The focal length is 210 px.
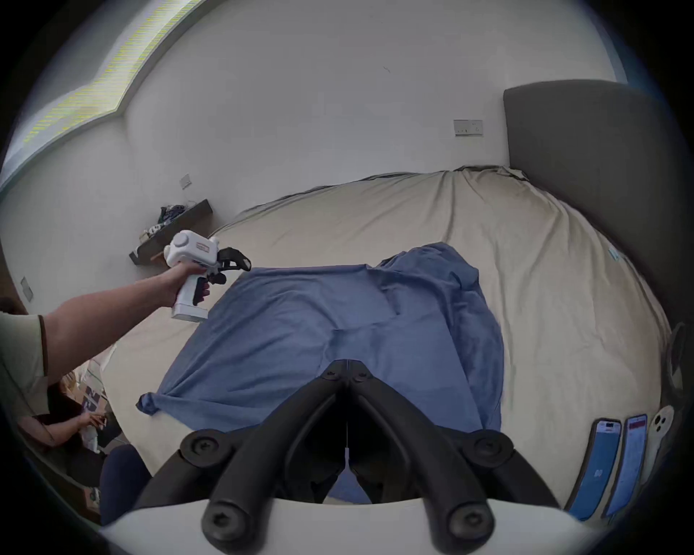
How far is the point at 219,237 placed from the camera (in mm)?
1081

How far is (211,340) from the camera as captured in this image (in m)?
0.387

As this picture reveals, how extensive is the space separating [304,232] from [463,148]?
1013mm

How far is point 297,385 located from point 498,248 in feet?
1.599

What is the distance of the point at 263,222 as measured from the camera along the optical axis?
0.997 meters

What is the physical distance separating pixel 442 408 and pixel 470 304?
0.544ft

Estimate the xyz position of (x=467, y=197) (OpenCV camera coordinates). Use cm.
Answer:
(44.4, -29.9, 63.7)

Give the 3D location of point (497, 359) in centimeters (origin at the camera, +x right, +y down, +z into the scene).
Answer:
(20.1, 10.9, 21.3)

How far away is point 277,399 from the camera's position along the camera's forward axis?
0.842 ft

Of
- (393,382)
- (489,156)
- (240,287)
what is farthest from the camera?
(489,156)

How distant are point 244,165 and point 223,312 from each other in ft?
4.077

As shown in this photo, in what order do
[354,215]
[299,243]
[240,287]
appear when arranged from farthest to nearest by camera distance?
[354,215] > [299,243] > [240,287]

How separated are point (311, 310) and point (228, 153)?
1471 mm

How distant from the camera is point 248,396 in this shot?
0.876 ft

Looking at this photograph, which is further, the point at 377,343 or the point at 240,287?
the point at 240,287

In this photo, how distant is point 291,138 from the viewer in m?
1.054

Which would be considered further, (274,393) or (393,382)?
(274,393)

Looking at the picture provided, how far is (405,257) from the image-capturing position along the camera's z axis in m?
0.407

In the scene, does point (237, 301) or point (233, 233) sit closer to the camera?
point (237, 301)

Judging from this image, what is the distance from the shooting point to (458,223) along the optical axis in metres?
0.505

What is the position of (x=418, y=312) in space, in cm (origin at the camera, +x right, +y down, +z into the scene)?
(11.5, 5.4, 31.4)

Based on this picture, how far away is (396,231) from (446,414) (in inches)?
18.40

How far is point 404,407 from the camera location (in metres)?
0.066
